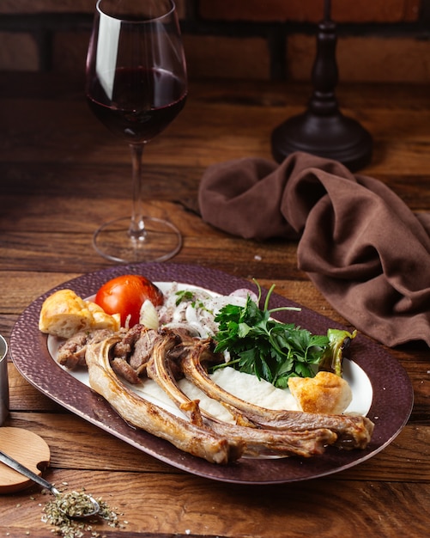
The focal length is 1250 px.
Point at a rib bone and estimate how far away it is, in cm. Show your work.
Position in the image: (277, 418)
Edge pixels: (183, 370), (366, 443)
Span in the image = √((366 − 183)² + (443 − 370)²) = 197 px
Actual span ≈ 15.7 cm
Distance = focal length × actual span / span in the image = 1250 × 15.7 / 197 = 99.6 cm
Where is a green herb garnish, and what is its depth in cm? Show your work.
Position in the image: (274, 343)
Edge pixels: (219, 329), (341, 360)
Span in the image = √((341 − 219)² + (360 − 329)²) = 126 px
Actual span ≈ 10.9 cm
Distance = focal length × actual span / span in the image = 1250 × 10.9 / 126 = 108.1 cm
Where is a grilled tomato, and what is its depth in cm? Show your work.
Position in the image: (128, 296)
Edge pixels: (94, 302), (161, 292)
Span in the image = √((161 − 94)² + (302 − 292)²) = 68 px
Actual span ≈ 6.2 cm
Distance = focal length × actual span / span in the image = 1250 × 6.2 / 68 = 114.0 cm
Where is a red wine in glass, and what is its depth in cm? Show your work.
Position in the image: (138, 102)
Edge pixels: (92, 110), (185, 95)
Span in the image = √((185 − 92)² + (110 − 95)²) = 94 px
Actual span ≈ 9.1 cm
Distance = focal length × actual span / span in the image = 1250 × 9.1 / 94 = 121.0 cm
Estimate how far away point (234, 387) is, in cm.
105.7
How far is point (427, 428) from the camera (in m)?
1.070
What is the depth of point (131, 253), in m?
1.322
